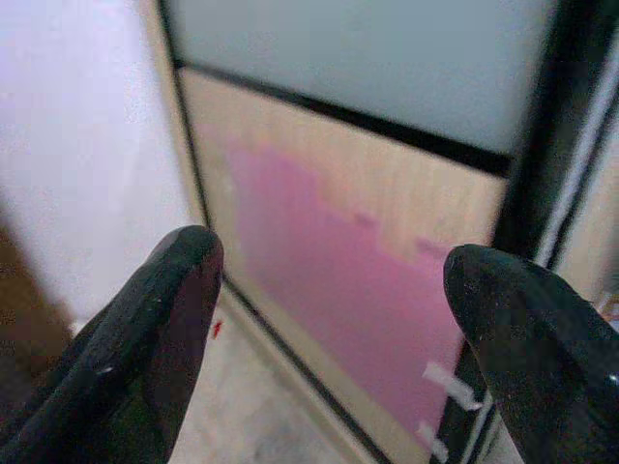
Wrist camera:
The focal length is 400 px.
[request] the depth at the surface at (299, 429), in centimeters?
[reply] roughly 84.7 cm
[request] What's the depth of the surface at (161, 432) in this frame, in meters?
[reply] roughly 0.066 m
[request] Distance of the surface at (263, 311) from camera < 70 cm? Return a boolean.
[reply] false
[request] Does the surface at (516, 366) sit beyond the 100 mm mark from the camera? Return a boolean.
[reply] false
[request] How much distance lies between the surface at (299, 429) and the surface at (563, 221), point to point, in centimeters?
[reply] roughly 72.4 cm
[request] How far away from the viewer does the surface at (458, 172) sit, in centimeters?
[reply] roughly 34.9 cm
